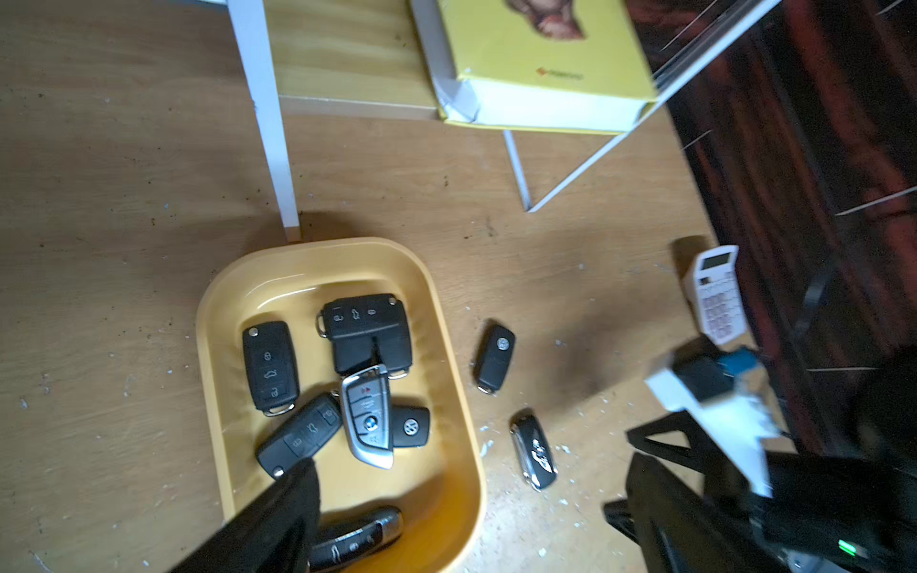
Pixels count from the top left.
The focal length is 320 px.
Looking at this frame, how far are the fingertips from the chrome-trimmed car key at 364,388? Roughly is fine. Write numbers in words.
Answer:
One hundred ninety-eight millimetres
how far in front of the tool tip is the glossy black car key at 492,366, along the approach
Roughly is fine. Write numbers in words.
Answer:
Two hundred seven millimetres
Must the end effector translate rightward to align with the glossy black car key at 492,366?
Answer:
Yes
